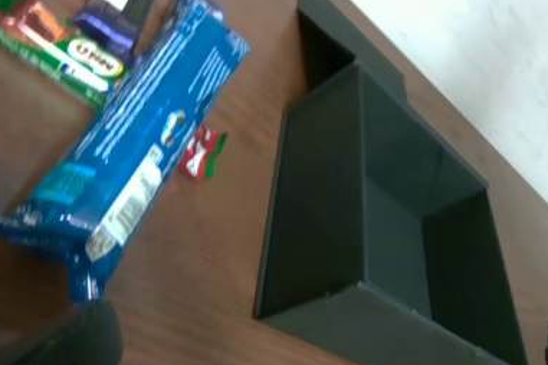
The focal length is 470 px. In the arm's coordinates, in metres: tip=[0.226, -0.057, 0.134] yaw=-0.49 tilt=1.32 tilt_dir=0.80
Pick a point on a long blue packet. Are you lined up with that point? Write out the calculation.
Long blue packet: at (78, 217)
Going straight down, the gripper lands: below the image
Error right in the image ≈ -0.025 m
Error up in the image ≈ 0.064 m
Image right, in the arm's axes = (cos(yaw), sin(yaw)) = (cos(-0.49), sin(-0.49)) = (0.882, -0.471)
Image up, in the arm's axes = (-sin(yaw), cos(yaw)) = (0.471, 0.882)
Move = error right · image right + error up · image up = -0.025 · (0.882, -0.471) + 0.064 · (0.471, 0.882) = (0.008, 0.068) m
Goal = tip + move = (0.226, -0.057) + (0.008, 0.068) = (0.234, 0.011) m
Length of the move = √(0.008² + 0.068²) = 0.068 m
Lined up (within 0.02 m)? 0.068 ≥ 0.02, so no
